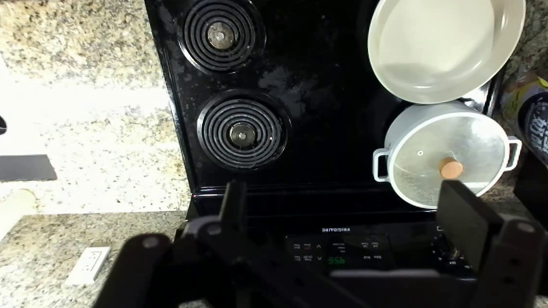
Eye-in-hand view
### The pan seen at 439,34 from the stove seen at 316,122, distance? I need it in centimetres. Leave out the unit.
27.5

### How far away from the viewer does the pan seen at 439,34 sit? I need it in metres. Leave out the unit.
0.640

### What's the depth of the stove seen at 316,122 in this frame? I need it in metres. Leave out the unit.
0.736

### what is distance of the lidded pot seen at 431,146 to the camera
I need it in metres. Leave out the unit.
0.702

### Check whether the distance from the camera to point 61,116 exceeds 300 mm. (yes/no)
yes

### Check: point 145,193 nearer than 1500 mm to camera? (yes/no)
yes

